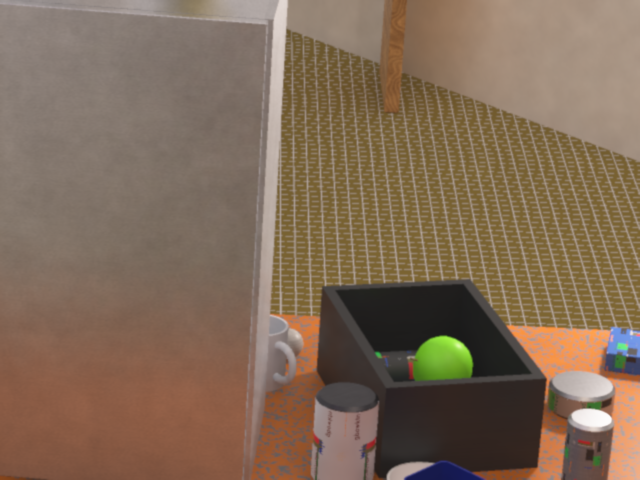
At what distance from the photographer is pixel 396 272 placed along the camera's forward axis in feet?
16.849

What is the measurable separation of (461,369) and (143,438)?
0.403m

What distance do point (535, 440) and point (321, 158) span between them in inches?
114.07

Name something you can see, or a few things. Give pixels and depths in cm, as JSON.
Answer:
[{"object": "can", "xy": [344, 432], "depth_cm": 280.0}]

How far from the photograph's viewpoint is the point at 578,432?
107.61 inches

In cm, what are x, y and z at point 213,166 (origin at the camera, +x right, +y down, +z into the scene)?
(-11.7, -8.1, 265.2)

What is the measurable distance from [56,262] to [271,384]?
45.8 cm

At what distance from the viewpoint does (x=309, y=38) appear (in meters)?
6.631

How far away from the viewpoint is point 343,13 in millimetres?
6519

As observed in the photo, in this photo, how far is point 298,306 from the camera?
194.46 inches

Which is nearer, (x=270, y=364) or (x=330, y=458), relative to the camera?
(x=330, y=458)

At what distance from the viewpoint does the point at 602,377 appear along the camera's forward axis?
3.086m

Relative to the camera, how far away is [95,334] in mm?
2737

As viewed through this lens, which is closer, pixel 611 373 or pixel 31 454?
pixel 31 454

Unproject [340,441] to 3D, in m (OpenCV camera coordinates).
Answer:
(0.024, 0.235, 2.805)

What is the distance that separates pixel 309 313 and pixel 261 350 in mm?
2051

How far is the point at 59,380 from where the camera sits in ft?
9.063

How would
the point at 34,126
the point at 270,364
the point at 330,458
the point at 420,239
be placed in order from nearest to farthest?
the point at 34,126, the point at 330,458, the point at 270,364, the point at 420,239
